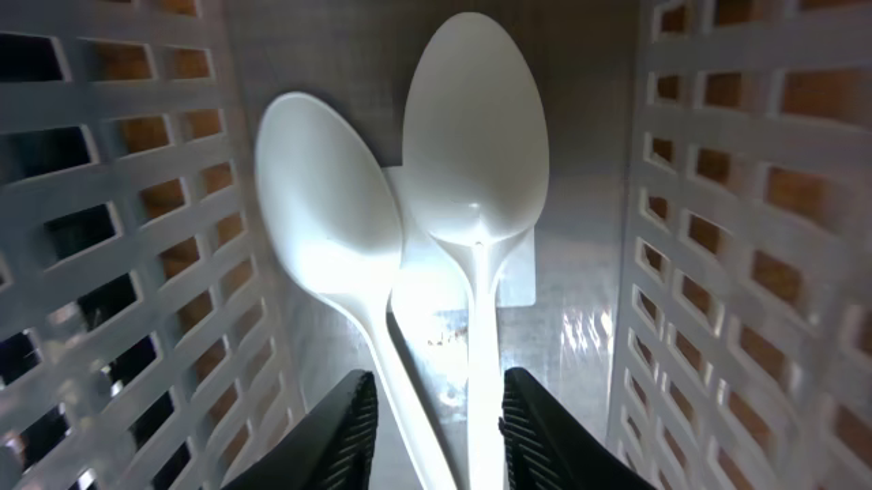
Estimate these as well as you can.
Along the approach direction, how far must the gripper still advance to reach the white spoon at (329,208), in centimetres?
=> About 4.8 centimetres along the axis.
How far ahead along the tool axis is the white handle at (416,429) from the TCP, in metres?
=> The white handle at (416,429) is 0.040 metres ahead.
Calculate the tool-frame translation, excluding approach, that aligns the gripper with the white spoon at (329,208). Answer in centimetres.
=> Move the gripper 3.0 centimetres to the left and 2.7 centimetres up.
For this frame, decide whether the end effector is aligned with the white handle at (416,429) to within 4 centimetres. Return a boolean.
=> False
